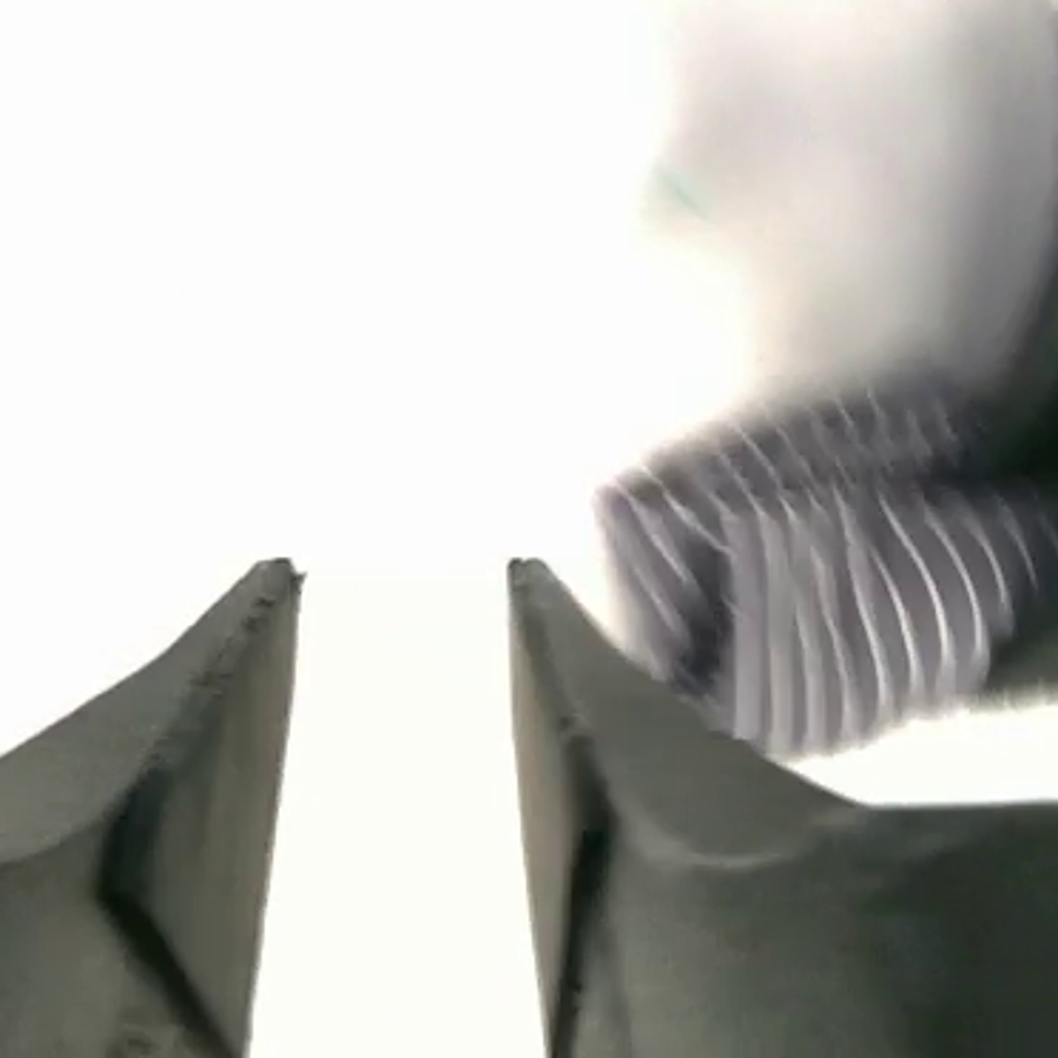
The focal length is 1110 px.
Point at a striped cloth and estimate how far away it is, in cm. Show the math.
Pixel: (823, 581)
Edges: (829, 402), (938, 707)
Span in the image = √((938 − 829)² + (707 − 402)²) = 324 px
Real span ≈ 6.7 cm
Distance = focal length × real span ÷ span in the image = 1110 × 6.7 ÷ 324 = 23.0 cm
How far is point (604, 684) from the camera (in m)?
0.098
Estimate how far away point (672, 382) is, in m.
0.234
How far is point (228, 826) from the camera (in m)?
0.106
